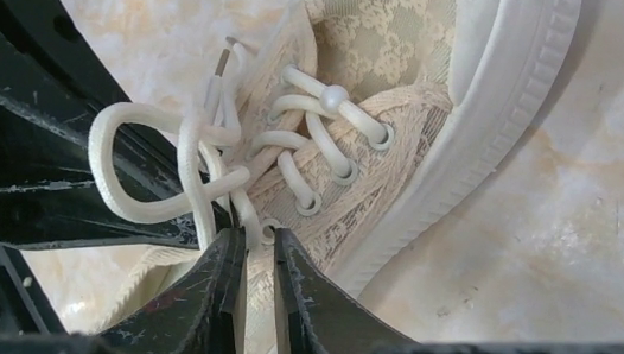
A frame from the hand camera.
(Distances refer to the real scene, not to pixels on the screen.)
pixel [163, 61] ↔ pixel [478, 241] distance: 9 inches.
estimated depth of pixel [509, 236]: 7 inches.
farther from lens, pixel [568, 114] or pixel [163, 61]: Pixel [163, 61].
pixel [290, 96] range from camera: 7 inches.
